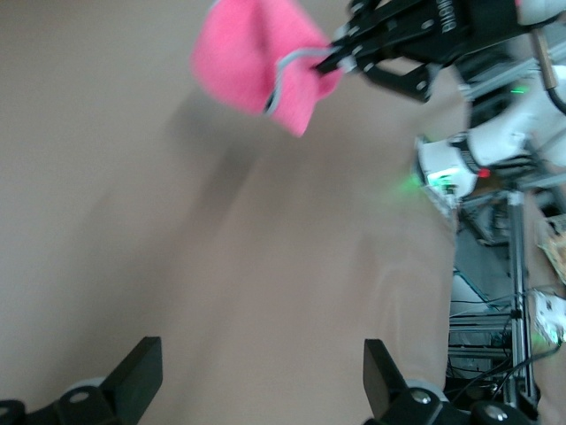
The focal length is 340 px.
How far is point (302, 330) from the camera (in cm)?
59.0
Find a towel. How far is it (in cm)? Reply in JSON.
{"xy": [262, 62], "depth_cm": 37.4}
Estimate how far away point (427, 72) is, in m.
0.34
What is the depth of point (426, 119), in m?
1.17
